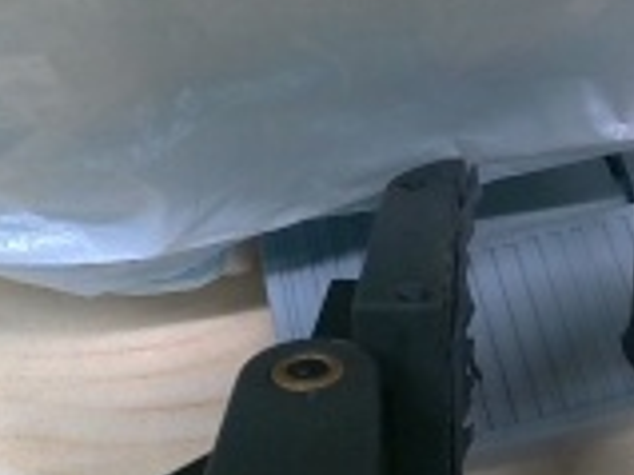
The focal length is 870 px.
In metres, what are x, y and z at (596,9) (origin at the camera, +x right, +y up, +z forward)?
(0.027, 0.022, 0.079)

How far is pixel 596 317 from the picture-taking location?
0.100m

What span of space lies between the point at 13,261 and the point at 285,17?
0.148ft

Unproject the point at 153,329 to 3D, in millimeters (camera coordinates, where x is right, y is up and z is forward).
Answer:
(-23, -13, 132)

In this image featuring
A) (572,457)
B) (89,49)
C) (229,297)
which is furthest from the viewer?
(229,297)

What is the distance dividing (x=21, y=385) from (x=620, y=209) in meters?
0.086

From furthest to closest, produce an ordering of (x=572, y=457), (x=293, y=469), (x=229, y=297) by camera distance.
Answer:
(x=229, y=297) → (x=572, y=457) → (x=293, y=469)

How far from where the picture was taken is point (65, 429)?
4.97 inches

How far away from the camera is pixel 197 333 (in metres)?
0.130

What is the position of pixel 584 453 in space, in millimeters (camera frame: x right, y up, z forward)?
(32, -26, 100)

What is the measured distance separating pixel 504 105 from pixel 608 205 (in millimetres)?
30

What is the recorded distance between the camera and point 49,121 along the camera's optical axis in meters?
0.089

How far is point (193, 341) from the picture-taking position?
0.129m

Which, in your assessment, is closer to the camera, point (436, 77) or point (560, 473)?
point (436, 77)

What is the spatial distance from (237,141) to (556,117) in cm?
3.3

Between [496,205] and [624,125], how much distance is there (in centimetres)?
2.6

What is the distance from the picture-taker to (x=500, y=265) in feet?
0.346

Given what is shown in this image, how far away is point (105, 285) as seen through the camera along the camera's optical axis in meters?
0.114

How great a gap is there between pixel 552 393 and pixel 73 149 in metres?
0.058

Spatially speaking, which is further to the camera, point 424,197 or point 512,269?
point 512,269

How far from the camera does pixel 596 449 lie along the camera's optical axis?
10.0cm

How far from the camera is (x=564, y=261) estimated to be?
0.104 metres
